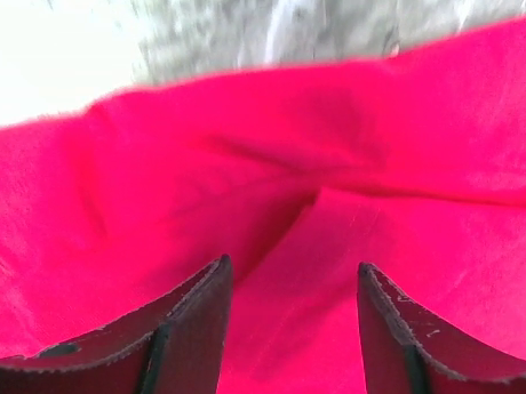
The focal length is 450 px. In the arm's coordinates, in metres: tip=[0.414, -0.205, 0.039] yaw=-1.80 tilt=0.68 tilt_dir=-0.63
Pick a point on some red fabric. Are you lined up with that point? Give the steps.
Red fabric: at (494, 163)
Where the gripper would land if lowered straight down: (286, 260)
Gap right in the image ≈ 0.087 m
Gap up in the image ≈ 0.031 m
Image right, in the arm's axes = (cos(yaw), sin(yaw)) = (cos(-1.80), sin(-1.80)) = (-0.227, -0.974)
Image up, in the arm's axes = (-sin(yaw), cos(yaw)) = (0.974, -0.227)
Move = gap right × image right + gap up × image up = 0.087 × (-0.227, -0.974) + 0.031 × (0.974, -0.227) = (0.010, -0.092) m
Target = tip + move = (0.414, -0.205) + (0.010, -0.092) = (0.424, -0.297) m
Length of the move = √(0.010² + (-0.092)²) = 0.093 m
Lined up (within 0.02 m)? 0.093 ≥ 0.02, so no
